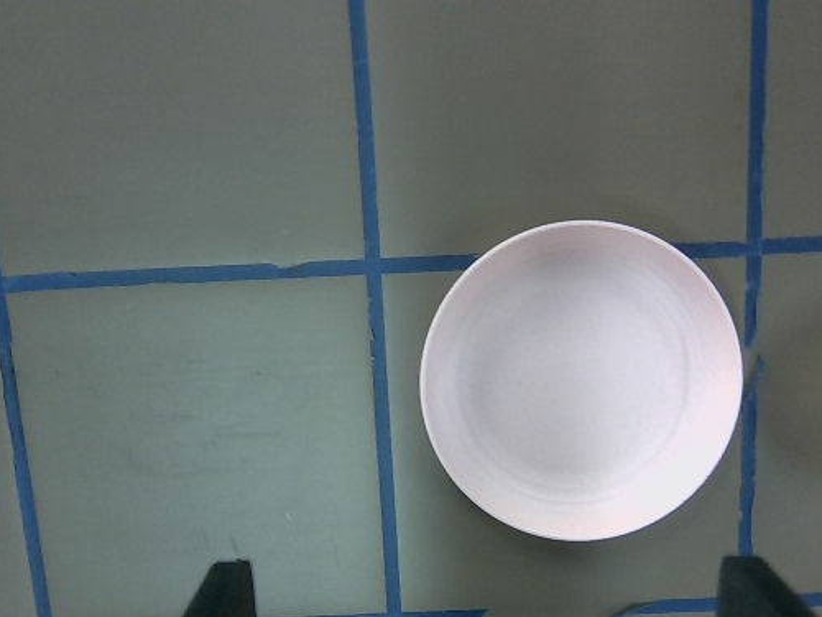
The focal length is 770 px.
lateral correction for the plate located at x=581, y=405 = Right.
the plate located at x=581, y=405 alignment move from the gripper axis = Right: 7.7 cm, down: 3.7 cm.
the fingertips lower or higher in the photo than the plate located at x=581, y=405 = Lower.
